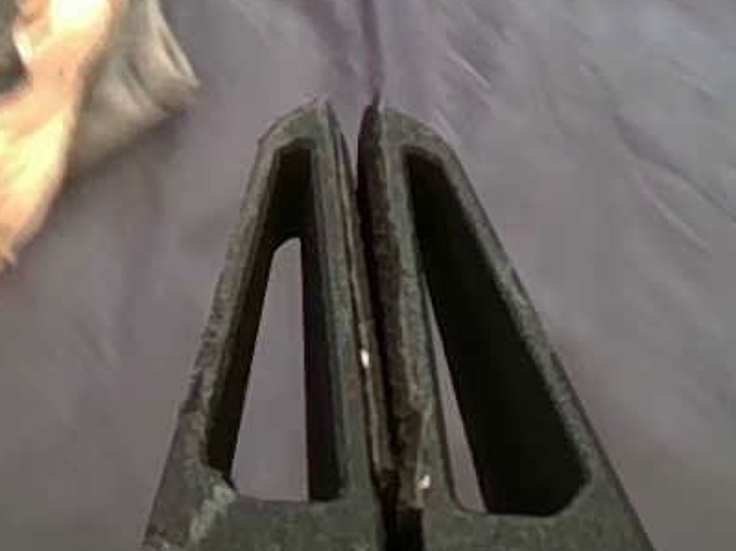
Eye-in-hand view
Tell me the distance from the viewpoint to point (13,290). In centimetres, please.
Approximately 47.8 cm
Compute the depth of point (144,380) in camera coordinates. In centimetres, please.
Approximately 46.1 cm
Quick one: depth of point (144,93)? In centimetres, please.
Approximately 50.0 cm
